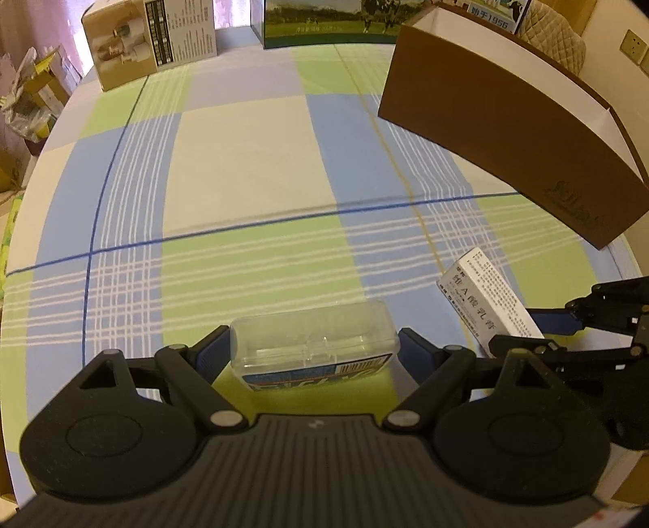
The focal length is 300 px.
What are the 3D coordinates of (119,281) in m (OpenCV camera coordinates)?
(-0.155, 0.018, 0.203)

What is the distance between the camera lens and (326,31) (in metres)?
0.379

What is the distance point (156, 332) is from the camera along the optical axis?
18.9cm

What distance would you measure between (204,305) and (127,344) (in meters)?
0.067

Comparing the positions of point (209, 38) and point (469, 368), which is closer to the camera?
point (469, 368)

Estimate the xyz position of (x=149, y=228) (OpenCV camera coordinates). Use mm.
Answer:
(-140, -26, 226)

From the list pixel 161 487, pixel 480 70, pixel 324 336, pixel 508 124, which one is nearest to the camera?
pixel 161 487

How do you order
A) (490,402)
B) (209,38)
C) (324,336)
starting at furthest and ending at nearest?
(209,38)
(324,336)
(490,402)

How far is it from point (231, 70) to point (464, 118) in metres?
0.301

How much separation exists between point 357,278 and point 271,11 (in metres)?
0.391

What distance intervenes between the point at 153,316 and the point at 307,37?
0.442 metres

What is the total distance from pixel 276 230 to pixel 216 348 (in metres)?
0.131

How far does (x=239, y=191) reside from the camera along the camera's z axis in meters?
0.250

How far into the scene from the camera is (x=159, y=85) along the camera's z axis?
0.323 meters

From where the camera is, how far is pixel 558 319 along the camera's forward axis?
15.4 centimetres

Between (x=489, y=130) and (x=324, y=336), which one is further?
(x=489, y=130)

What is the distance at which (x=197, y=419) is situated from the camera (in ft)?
0.201

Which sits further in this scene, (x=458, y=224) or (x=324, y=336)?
(x=458, y=224)

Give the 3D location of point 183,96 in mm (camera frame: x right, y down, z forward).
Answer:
(-165, -202, 312)

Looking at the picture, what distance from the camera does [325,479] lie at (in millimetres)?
43

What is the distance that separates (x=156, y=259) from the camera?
0.705ft

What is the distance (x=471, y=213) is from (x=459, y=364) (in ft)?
0.730

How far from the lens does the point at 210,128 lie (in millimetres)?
285
